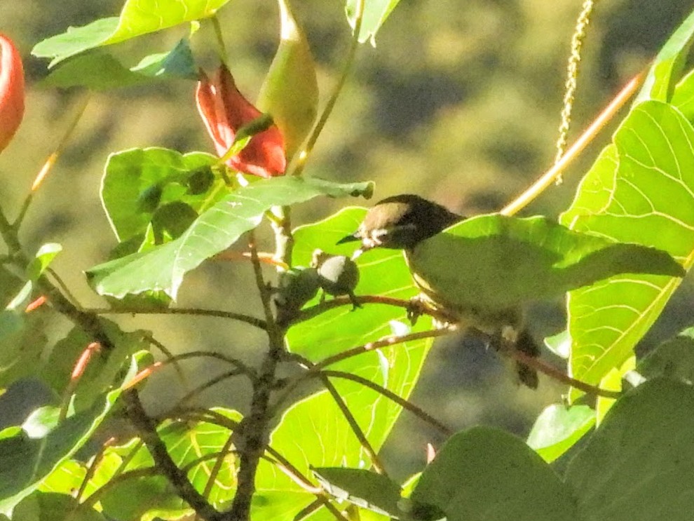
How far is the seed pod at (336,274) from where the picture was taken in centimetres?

49.6

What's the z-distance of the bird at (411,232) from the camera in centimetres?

60.6

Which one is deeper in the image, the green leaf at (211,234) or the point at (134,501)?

point at (134,501)

